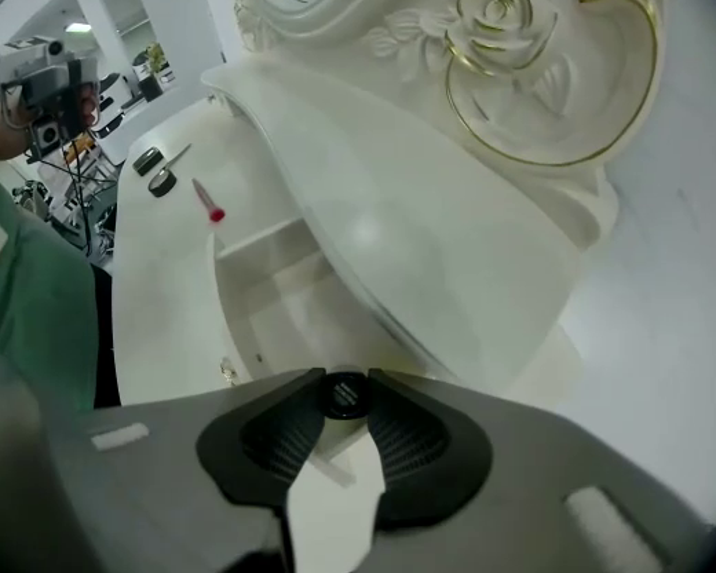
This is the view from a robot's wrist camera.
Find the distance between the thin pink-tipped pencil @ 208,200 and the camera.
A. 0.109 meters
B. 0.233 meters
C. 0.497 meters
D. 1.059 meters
B.
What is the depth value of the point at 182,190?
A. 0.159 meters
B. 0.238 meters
B.
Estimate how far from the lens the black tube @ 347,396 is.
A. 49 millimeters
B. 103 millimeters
B.
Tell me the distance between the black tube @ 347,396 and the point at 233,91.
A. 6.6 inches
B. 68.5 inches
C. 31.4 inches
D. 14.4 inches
D.
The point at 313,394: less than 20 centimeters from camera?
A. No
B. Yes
B.
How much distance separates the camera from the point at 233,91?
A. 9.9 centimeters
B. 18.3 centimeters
B.
